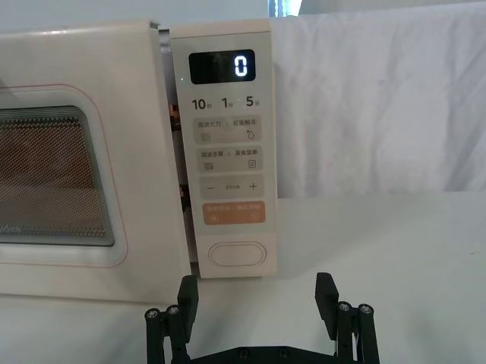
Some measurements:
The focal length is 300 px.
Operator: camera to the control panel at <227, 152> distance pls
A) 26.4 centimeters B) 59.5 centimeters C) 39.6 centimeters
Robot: A
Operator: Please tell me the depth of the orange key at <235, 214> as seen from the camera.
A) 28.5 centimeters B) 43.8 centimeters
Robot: A
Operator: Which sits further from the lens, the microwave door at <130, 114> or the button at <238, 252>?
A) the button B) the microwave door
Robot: A
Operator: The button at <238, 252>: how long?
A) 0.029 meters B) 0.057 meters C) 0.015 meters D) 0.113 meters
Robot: B
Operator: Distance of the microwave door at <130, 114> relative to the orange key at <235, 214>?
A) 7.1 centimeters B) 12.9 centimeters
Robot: B
